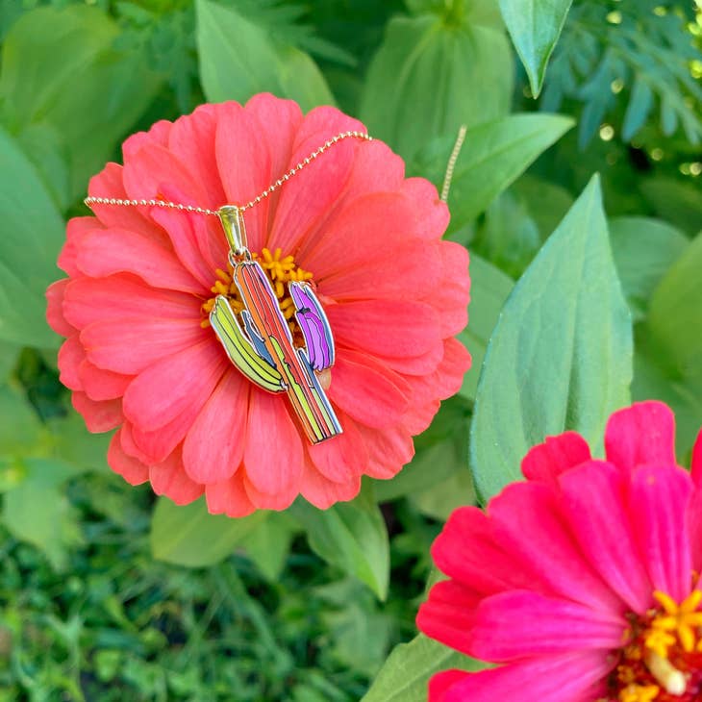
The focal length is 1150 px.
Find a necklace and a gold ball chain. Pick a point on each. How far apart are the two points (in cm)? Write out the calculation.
Necklace: pixel (265, 316), depth ≈ 18.9 cm
Gold ball chain: pixel (247, 204), depth ≈ 19.6 cm
Difference in the image plane ≈ 2.0 cm
Depth difference = 19.6 − 18.9 = 0.7 cm
Distance = √(difference in the image plane² + depth difference²) = √(2.0² + 0.7²) = 2.1 cm
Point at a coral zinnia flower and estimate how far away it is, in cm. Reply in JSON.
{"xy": [292, 238], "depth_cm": 20.2}
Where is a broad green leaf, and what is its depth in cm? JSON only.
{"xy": [554, 350], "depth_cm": 20.1}
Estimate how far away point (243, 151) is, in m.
0.19
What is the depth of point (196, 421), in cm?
19.2
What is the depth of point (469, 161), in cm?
23.7
